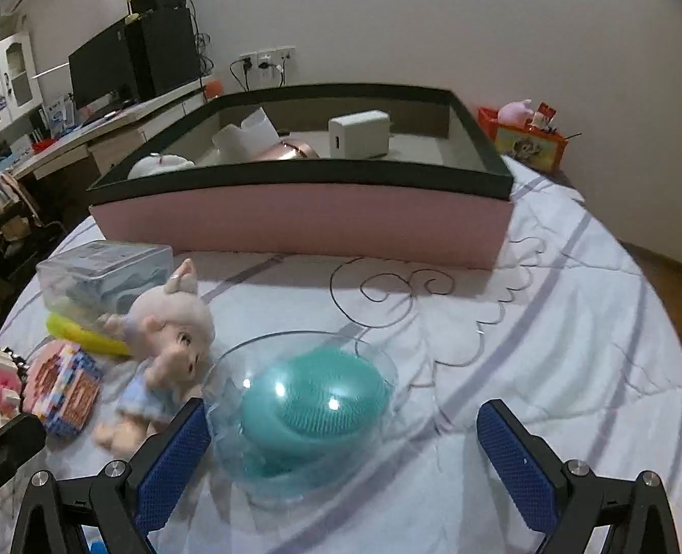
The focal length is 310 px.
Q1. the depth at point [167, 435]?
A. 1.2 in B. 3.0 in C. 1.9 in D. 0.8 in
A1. B

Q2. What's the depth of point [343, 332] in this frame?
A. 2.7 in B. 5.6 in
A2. B

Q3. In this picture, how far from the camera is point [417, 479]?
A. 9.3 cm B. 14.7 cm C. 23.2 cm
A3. A

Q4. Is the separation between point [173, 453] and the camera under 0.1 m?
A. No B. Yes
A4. B

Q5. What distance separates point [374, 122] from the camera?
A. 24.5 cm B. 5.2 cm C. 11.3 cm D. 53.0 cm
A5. A

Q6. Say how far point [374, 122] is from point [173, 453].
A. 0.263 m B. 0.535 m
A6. A

